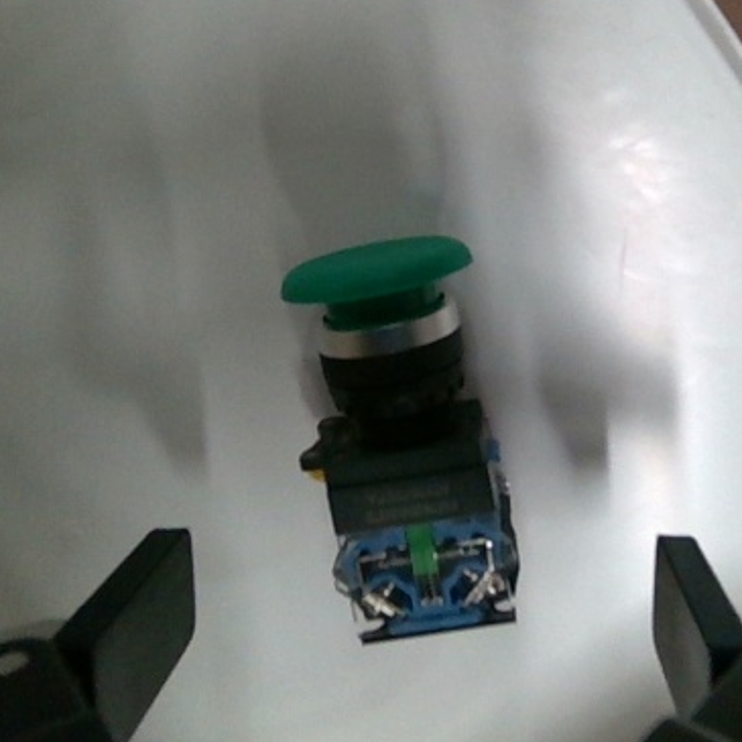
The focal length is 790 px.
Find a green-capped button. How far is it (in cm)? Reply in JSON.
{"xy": [381, 283], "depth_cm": 16.1}
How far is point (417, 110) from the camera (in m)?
0.196
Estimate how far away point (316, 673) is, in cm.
21.3
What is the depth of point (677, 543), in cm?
14.0
